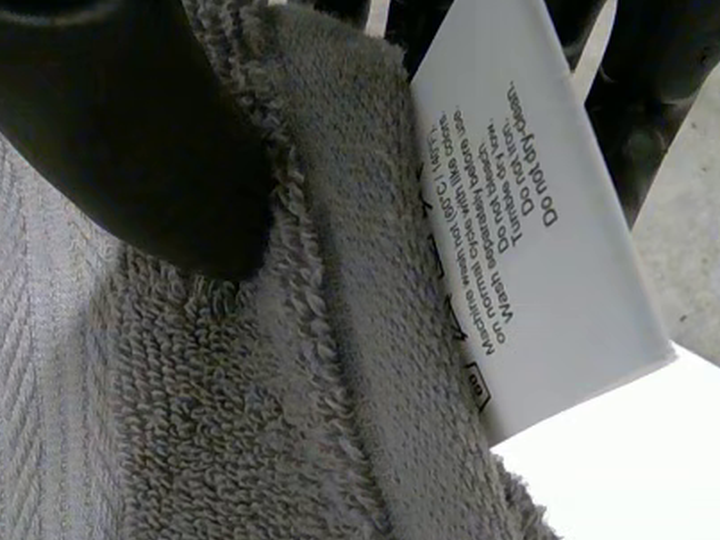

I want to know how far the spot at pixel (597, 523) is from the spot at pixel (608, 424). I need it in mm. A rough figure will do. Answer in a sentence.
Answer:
The real-world distance between the spot at pixel (597, 523) and the spot at pixel (608, 424) is approximately 83 mm.
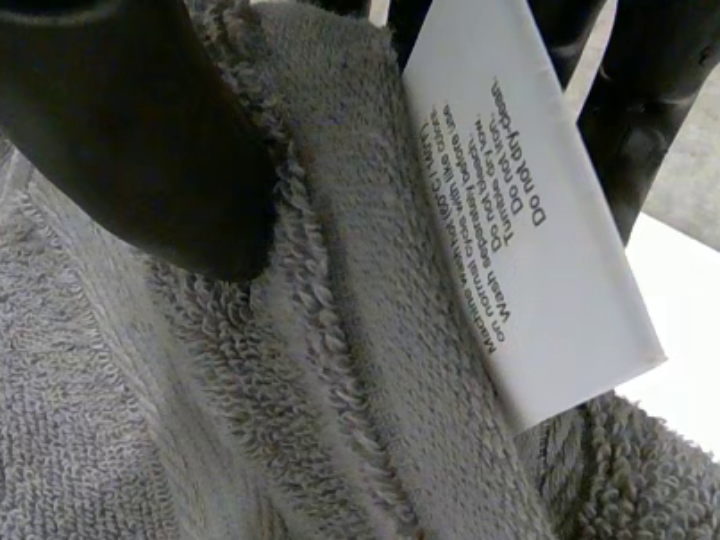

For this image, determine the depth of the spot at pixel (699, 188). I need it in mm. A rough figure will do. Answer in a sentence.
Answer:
The range from the camera to the spot at pixel (699, 188) is 535 mm.
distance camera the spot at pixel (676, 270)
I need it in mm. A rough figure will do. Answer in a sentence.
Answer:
The distance from the camera to the spot at pixel (676, 270) is 489 mm.
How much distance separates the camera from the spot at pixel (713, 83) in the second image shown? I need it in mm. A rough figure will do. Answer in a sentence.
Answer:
Relative to the camera, the spot at pixel (713, 83) in the second image shown sits at a depth of 514 mm.
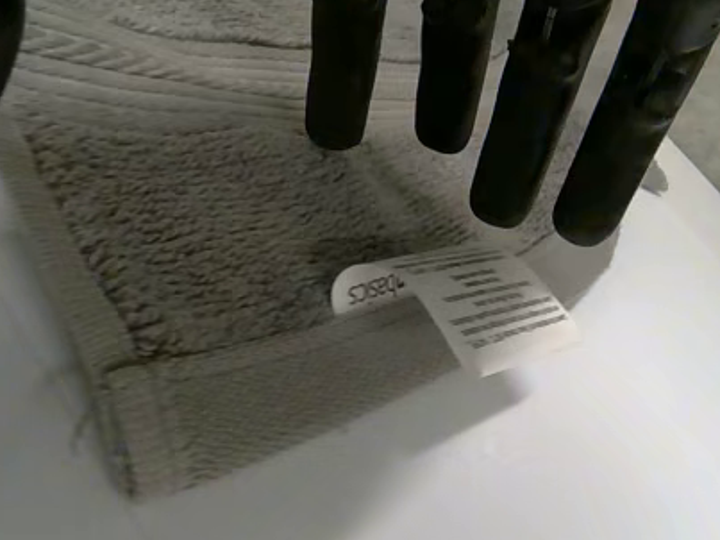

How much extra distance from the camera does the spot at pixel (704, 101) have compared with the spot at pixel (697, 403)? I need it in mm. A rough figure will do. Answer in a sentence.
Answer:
The camera's distance to the spot at pixel (704, 101) is greater than its distance to the spot at pixel (697, 403) by 208 mm.
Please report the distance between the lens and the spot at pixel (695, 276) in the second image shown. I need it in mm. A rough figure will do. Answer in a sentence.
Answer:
The spot at pixel (695, 276) in the second image shown is at a depth of 489 mm.
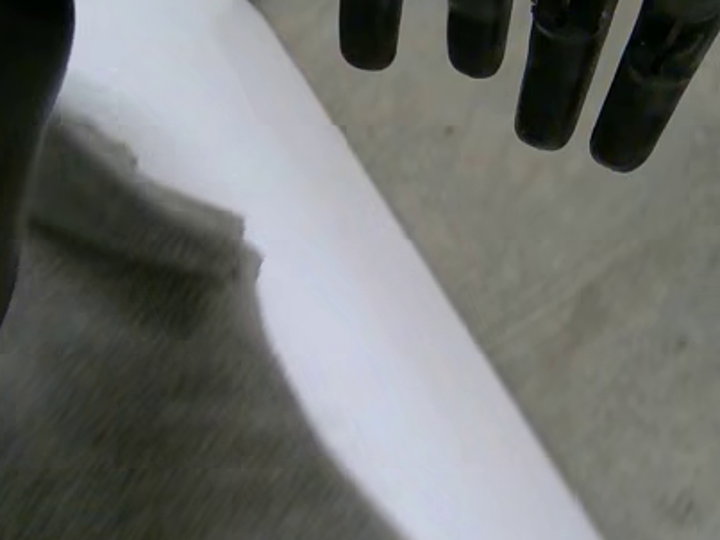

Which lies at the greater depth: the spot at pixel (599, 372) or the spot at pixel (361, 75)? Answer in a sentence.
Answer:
Out of the spot at pixel (599, 372) and the spot at pixel (361, 75), the one further from the camera is the spot at pixel (361, 75).
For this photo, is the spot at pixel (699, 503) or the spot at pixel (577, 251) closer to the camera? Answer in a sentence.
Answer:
In the comparison between the spot at pixel (699, 503) and the spot at pixel (577, 251), the closer to the camera is the spot at pixel (699, 503).
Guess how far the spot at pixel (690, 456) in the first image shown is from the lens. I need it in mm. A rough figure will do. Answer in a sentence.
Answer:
The spot at pixel (690, 456) in the first image shown lies at roughly 409 mm from the camera.
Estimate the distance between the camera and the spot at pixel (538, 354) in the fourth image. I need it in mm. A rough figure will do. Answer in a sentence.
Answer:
The distance from the camera to the spot at pixel (538, 354) in the fourth image is 658 mm.
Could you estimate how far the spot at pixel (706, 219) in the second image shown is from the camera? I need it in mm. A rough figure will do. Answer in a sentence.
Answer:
The z-distance from the camera to the spot at pixel (706, 219) in the second image shown is 538 mm.
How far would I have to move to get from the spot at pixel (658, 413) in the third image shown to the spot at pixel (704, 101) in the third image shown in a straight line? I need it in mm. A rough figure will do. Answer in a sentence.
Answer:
The estimated distance from the spot at pixel (704, 101) in the third image shown to the spot at pixel (658, 413) in the third image shown is 325 mm.
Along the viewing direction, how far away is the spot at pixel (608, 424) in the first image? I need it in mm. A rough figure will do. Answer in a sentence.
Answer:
Seen from the camera, the spot at pixel (608, 424) in the first image lies at a depth of 408 mm.
